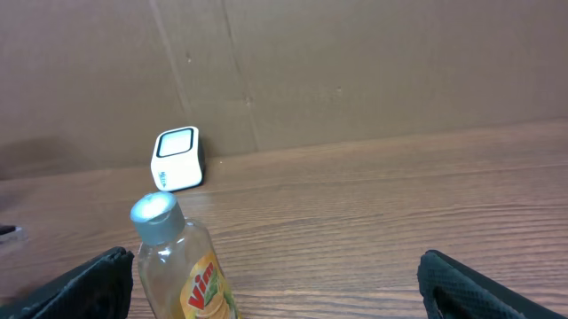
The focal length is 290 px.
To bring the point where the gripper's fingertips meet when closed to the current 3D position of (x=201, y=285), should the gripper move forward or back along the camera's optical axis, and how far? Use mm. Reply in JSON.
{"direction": "forward", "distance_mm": 113}

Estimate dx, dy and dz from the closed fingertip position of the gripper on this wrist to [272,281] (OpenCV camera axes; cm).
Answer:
(-1.0, 10.4, 22.8)

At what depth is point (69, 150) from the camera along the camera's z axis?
2.441 ft

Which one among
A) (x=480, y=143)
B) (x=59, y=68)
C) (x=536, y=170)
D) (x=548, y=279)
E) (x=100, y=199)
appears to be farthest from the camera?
(x=59, y=68)

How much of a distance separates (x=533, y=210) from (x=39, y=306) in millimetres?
457

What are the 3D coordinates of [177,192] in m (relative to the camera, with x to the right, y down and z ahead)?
(-0.201, 0.066, 0.553)

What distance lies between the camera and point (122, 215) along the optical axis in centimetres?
51.0

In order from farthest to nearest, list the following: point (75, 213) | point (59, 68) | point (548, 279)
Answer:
point (59, 68), point (75, 213), point (548, 279)

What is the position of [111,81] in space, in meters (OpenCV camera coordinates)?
(-0.380, -0.171, 0.638)

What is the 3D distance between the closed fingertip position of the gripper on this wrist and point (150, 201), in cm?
14.2

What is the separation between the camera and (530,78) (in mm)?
513

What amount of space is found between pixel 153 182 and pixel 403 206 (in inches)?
19.31

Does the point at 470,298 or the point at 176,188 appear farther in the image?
the point at 176,188

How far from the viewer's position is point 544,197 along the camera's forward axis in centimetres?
36.1

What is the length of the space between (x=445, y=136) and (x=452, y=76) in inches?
4.43

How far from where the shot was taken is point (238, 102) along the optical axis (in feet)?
2.020

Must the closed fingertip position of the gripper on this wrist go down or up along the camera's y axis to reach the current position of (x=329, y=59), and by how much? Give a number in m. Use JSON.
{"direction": "up", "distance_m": 0.224}

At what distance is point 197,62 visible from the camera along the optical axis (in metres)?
0.589

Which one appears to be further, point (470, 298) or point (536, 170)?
point (536, 170)

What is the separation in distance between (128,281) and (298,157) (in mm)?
515

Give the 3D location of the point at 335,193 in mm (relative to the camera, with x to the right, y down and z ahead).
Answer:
(86, 56, 454)

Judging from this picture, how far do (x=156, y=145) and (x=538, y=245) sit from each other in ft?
1.981

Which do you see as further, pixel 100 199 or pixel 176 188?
pixel 100 199

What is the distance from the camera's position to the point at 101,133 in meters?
0.705

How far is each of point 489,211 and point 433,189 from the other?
7.5 cm

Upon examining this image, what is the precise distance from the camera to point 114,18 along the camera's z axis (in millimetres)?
572

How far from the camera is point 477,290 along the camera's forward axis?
0.222 feet
